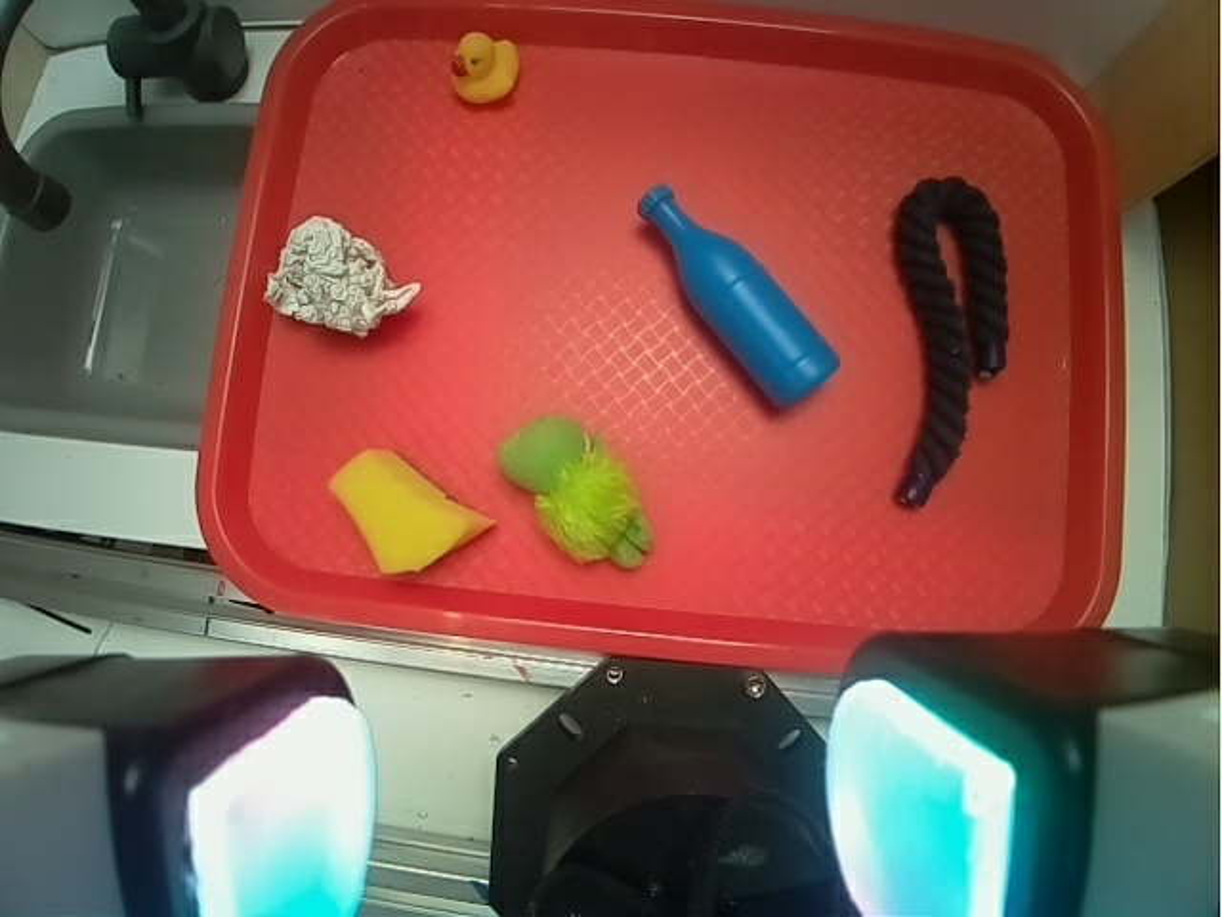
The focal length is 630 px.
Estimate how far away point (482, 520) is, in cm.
27.6
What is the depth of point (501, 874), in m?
0.258
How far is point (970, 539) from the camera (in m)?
0.280
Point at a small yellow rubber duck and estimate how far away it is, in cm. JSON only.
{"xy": [484, 67], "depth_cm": 29.1}
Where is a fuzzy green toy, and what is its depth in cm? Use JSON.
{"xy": [573, 490], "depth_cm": 25.6}
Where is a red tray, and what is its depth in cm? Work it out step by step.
Pixel: (1068, 287)
Edge pixels: (227, 284), (1122, 374)
Size in pixels = √((1122 − 227)² + (374 − 284)²) = 900 px
Actual size ≈ 42.0 cm
Distance from the camera = focal length × actual size ÷ size in pixels = 630 × 42.0 ÷ 900 = 29.4 cm
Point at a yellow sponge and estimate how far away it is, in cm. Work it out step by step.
Pixel: (405, 512)
Edge pixels: (376, 449), (443, 556)
Size in pixels = √((443 − 376)² + (556 − 449)²) = 126 px
Actual size ≈ 5.4 cm
Distance from the camera = focal length × actual size ÷ size in pixels = 630 × 5.4 ÷ 126 = 27.0 cm
